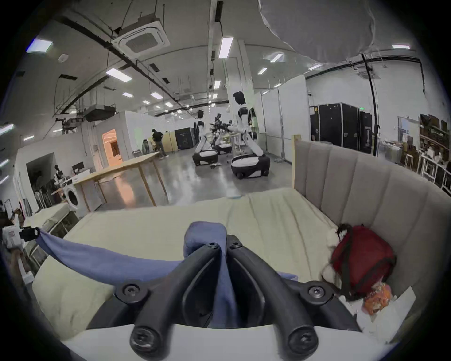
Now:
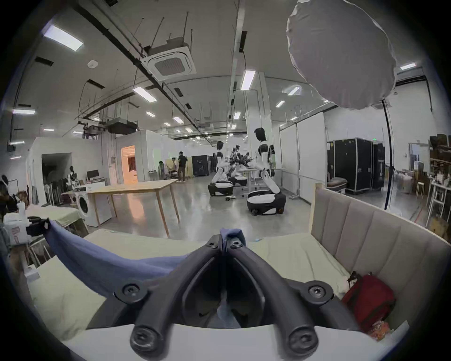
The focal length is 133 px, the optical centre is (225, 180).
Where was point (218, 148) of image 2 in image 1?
[199, 117]
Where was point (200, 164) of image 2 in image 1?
[183, 137]
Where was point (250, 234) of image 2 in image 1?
[235, 195]
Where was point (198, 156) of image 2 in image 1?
[181, 129]
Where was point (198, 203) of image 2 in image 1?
[185, 175]
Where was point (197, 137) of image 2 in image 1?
[178, 111]
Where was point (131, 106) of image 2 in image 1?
[107, 90]
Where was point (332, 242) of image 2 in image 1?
[316, 193]
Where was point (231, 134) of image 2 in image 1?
[213, 104]
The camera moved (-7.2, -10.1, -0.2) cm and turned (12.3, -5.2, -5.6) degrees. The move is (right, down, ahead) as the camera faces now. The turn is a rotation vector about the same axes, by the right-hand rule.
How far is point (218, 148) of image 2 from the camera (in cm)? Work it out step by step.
In image 1: (199, 117)
Lens distortion: too large to triangulate
Estimated depth ≈ 372.9 cm
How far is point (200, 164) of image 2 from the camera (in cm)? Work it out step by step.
In image 1: (183, 137)
Lens distortion: small
Corrected for the turn = (183, 137) rotated by (-12.3, 5.2, 5.6) degrees = (200, 164)
Disparity in x = 200 - 200 = 0 px, too small to triangulate
Estimated depth ≈ 792.1 cm
